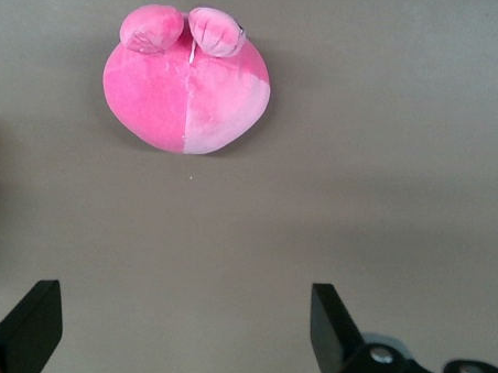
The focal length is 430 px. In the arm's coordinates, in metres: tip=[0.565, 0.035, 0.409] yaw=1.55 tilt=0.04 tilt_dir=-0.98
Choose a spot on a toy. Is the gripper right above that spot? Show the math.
Toy: pixel (190, 94)
Spot straight below the gripper: (214, 151)
Error right in the picture ≈ -0.021 m
Error up in the picture ≈ 0.069 m
Picture right, in the arm's axes = (cos(yaw), sin(yaw)) = (cos(1.55), sin(1.55)) = (0.021, 1.000)
Picture up, in the arm's axes = (-sin(yaw), cos(yaw)) = (-1.000, 0.021)
Move = error right × picture right + error up × picture up = -0.021 × (0.021, 1.000) + 0.069 × (-1.000, 0.021) = (-0.069, -0.020) m
Target = tip + move = (0.565, 0.035) + (-0.069, -0.020) = (0.496, 0.015) m
Length of the move = √((-0.069)² + (-0.020)²) = 0.072 m
Lined up (within 0.02 m)? 0.072 ≥ 0.02, so no
